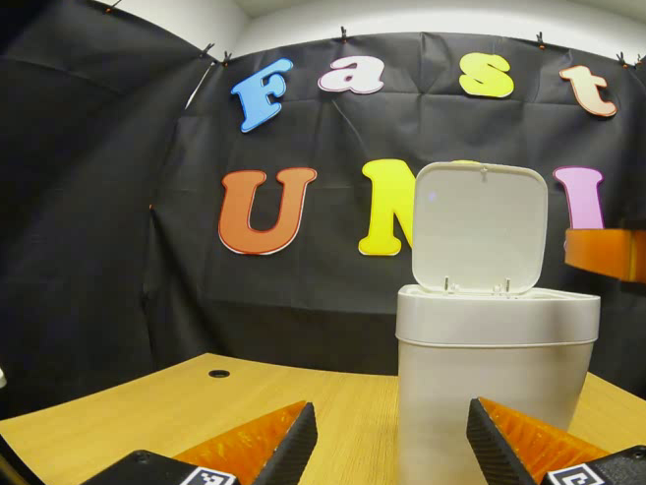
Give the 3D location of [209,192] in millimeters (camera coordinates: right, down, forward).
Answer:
(-362, -182, 939)

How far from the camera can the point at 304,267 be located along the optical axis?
32.69 inches

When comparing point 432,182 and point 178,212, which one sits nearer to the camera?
point 432,182

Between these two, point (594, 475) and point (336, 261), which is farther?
point (336, 261)

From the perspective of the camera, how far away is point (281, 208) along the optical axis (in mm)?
889

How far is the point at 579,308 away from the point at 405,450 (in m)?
0.209

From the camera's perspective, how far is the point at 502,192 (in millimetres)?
357

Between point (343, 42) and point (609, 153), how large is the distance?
1010mm

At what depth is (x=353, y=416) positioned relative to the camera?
46.1 cm

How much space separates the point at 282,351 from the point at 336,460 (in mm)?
485

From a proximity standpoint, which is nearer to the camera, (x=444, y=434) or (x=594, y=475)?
(x=594, y=475)

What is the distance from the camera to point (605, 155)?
2.009 ft

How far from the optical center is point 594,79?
64.4 centimetres

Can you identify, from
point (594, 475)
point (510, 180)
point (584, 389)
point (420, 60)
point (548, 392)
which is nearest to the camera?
point (594, 475)

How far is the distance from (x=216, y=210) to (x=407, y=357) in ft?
2.732

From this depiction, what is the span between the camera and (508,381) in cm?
18.8

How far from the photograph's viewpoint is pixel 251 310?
2.722 feet

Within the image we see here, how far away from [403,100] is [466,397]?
92.8 centimetres

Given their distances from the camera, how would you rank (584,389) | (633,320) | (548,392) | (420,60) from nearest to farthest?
(548,392)
(584,389)
(633,320)
(420,60)

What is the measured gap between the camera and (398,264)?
0.770 meters

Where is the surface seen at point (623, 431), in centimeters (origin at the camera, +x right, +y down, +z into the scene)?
(44.9, 33.1, 22.3)

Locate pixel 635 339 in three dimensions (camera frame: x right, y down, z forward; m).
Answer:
(0.829, 0.282, 0.487)

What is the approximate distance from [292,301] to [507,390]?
2.191ft
